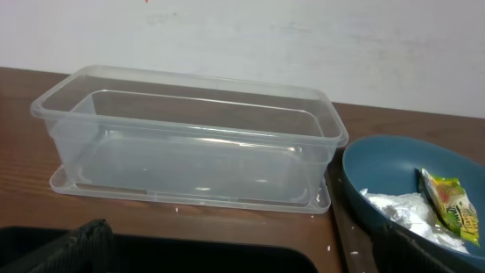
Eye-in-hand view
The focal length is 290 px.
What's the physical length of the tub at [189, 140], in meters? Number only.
0.301

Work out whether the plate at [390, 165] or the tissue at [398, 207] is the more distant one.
plate

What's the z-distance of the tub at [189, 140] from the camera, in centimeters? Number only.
30.7

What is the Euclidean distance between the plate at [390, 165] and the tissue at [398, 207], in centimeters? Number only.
11.9

